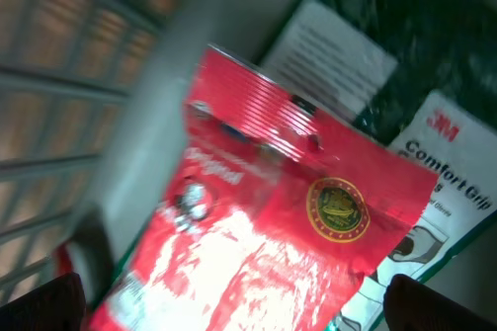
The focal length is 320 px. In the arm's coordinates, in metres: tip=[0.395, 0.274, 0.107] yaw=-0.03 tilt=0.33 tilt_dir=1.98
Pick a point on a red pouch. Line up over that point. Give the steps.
Red pouch: pixel (260, 227)
Going straight down, the gripper lands at: (244, 238)
Gap right in the image ≈ 0.007 m
Gap up in the image ≈ 0.005 m
Image right, in the arm's axes = (cos(yaw), sin(yaw)) = (cos(-0.03), sin(-0.03)) = (1.000, -0.030)
Image up, in the arm's axes = (-sin(yaw), cos(yaw)) = (0.030, 1.000)
Move = gap right × image right + gap up × image up = 0.007 × (1.000, -0.030) + 0.005 × (0.030, 1.000) = (0.007, 0.005) m
New position = tip + move = (0.395, 0.274) + (0.007, 0.005) = (0.402, 0.279) m
Length of the move = √(0.007² + 0.005²) = 0.009 m
Lined up to begin with (within 0.02 m)? 0.009 < 0.02, so yes
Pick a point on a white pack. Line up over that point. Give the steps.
White pack: pixel (447, 188)
Going straight down, the gripper lands at: (244, 238)
Gap right in the image ≈ 0.092 m
Gap up in the image ≈ 0.022 m
Image right, in the arm's axes = (cos(yaw), sin(yaw)) = (cos(-0.03), sin(-0.03)) = (1.000, -0.030)
Image up, in the arm's axes = (-sin(yaw), cos(yaw)) = (0.030, 1.000)
Move = gap right × image right + gap up × image up = 0.092 × (1.000, -0.030) + 0.022 × (0.030, 1.000) = (0.093, 0.019) m
New position = tip + move = (0.395, 0.274) + (0.093, 0.019) = (0.488, 0.293) m
Length of the move = √(0.093² + 0.019²) = 0.095 m
Lined up to begin with (within 0.02 m)? 0.095 ≥ 0.02, so no
